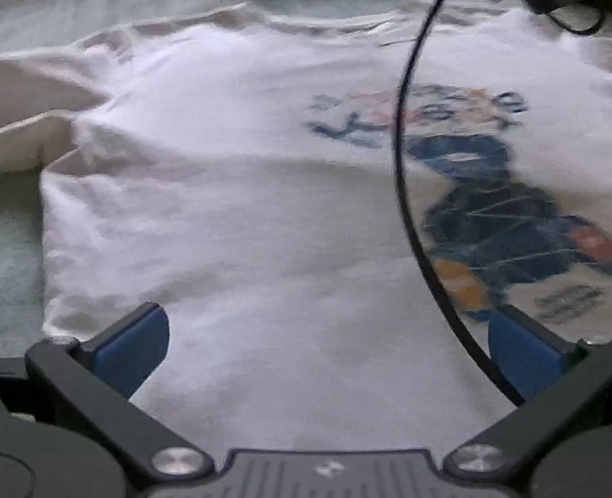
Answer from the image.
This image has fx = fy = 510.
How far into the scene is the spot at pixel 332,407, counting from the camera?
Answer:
15.7 centimetres
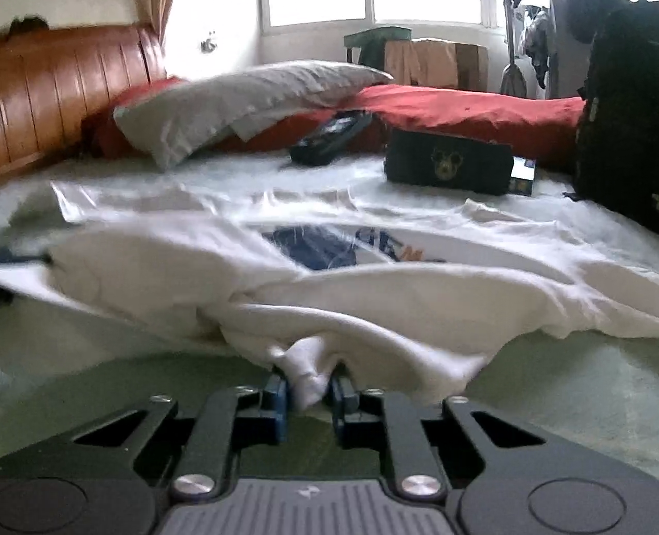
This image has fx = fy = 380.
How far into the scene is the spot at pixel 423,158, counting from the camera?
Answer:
56.5 centimetres
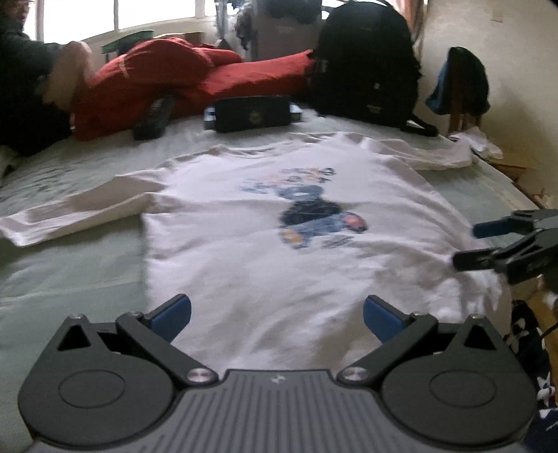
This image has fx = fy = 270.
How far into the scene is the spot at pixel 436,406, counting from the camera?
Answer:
4.1 centimetres
